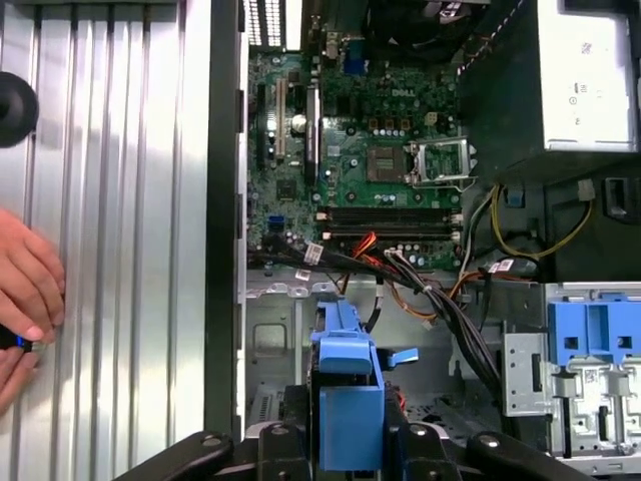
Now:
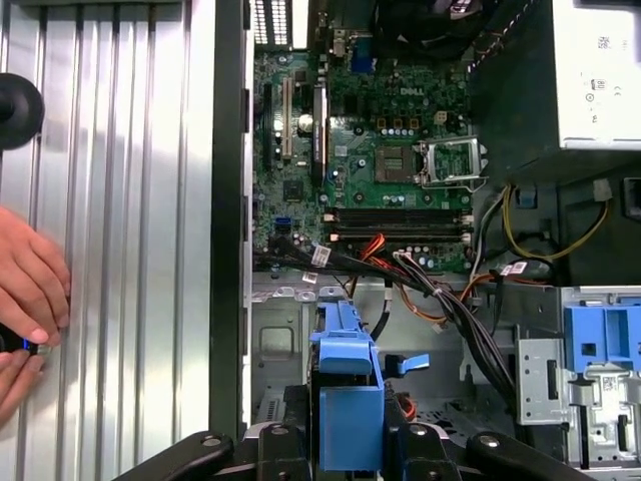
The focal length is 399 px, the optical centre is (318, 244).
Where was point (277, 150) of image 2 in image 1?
[271, 150]
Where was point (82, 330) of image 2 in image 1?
[77, 327]
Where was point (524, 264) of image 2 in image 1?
[510, 261]
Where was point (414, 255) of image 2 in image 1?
[404, 252]
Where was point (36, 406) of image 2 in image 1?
[30, 403]
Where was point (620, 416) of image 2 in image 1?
[601, 407]
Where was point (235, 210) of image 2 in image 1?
[229, 209]
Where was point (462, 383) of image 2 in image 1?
[451, 378]
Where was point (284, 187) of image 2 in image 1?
[278, 186]
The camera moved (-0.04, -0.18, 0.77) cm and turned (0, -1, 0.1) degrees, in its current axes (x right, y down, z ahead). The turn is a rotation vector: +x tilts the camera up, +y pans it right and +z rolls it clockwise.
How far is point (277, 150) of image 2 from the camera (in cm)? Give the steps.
In image 1: (271, 150)
Lens distortion: small
Without the rotation = (271, 150) rotated by (0, 1, -0.1) degrees = (278, 150)
Shift in x = 278 − 277 = 1 px, too small to triangulate
Estimated depth ≈ 42.1 cm
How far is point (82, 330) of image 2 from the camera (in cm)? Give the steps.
In image 1: (77, 327)
Lens distortion: small
Without the rotation = (77, 327) rotated by (0, 1, -0.1) degrees = (87, 327)
Shift in x = 87 − 82 = 5 px, too small to triangulate
Estimated depth ≈ 42.3 cm
